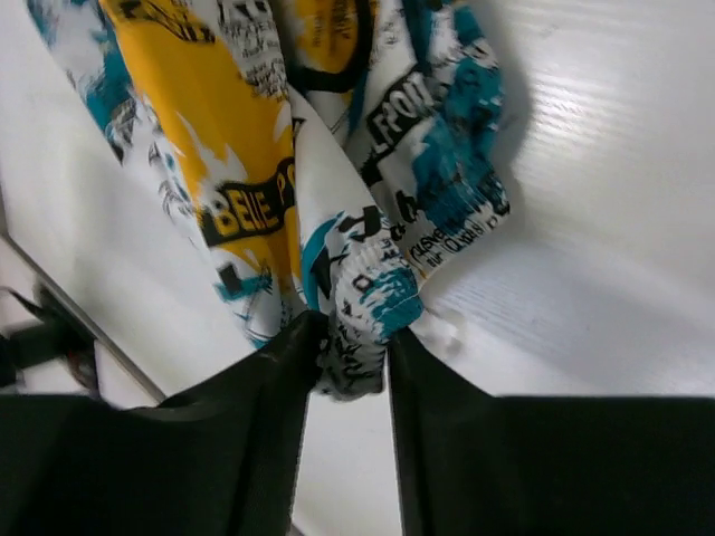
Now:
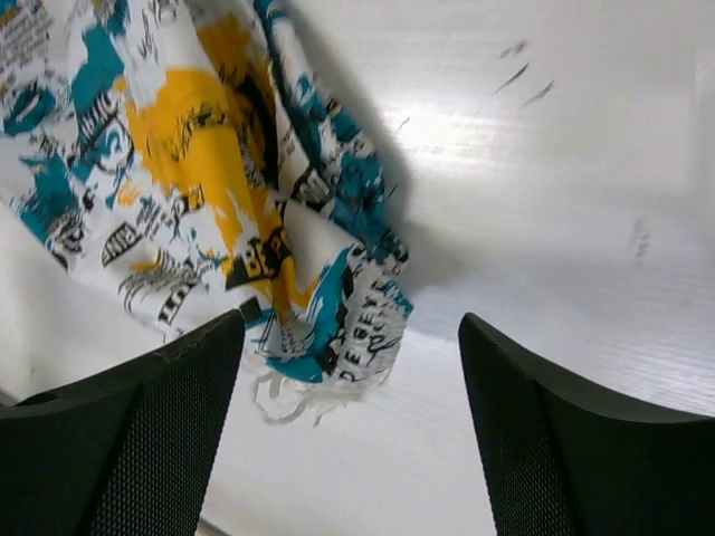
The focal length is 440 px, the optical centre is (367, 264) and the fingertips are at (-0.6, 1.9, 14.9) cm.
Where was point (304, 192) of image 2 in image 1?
[396, 101]
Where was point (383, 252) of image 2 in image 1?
[480, 198]
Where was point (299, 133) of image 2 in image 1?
[409, 22]
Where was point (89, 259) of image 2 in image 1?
[139, 154]
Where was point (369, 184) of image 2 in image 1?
[483, 103]
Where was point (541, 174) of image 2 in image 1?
out of view
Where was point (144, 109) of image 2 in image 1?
out of view
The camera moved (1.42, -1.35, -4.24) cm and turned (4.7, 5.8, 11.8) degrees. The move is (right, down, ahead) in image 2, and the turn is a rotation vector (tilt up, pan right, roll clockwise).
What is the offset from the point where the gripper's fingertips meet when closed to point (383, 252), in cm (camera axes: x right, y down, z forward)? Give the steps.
Match in image 1: (480, 198)
Lens distortion: small
Without the rotation = (480, 198) rotated by (-4.7, -5.8, -11.8) degrees = (421, 219)
Disparity in x = 421 − 383 = 38 px
Pixels from centre = 421 − 367 = 54 px
Depth = (focal length × move right − pixels from centre × move ahead) / disparity = (440 × 1.42 − 54 × (-4.24)) / 38 = (624.8 − (-228.96)) / 38 = 853.76 / 38 = 22.5 cm
Right of the camera = (x − centre x) × depth / focal length = (383 − 367) × 22.5 / 440 = 0.8 cm
Down from the camera = (y − centre y) × depth / focal length = (252 − 264) × 22.5 / 440 = -0.6 cm
From the fingertips = (right, down, depth) − fingertips = (0.8, -0.6, 22.5) − (-0.6, 1.9, 14.9) = (1.4, -2.5, 7.6) cm
Between the fingers? no
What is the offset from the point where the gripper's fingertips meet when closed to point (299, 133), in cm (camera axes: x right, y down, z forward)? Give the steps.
Match in image 1: (409, 22)
Lens distortion: small
Without the rotation = (409, 22) rotated by (-4.7, -5.8, -11.8) degrees = (319, 68)
Disparity in y = 68 − 133 = -65 px
Pixels from centre = 68 − 264 = -196 px
Depth = (focal length × move down − pixels from centre × move ahead) / disparity = (440 × (-1.35) − (-196) × (-4.24)) / (-65) = (-594 − 831.04) / (-65) = -1425.04 / (-65) = 21.9 cm
Right of the camera = (x − centre x) × depth / focal length = (299 − 367) × 21.9 / 440 = -3.4 cm
Down from the camera = (y − centre y) × depth / focal length = (133 − 264) × 21.9 / 440 = -6.5 cm
From the fingertips = (right, down, depth) − fingertips = (-3.4, -6.5, 21.9) − (-0.6, 1.9, 14.9) = (-2.8, -8.4, 7.0) cm
Between the fingers? no
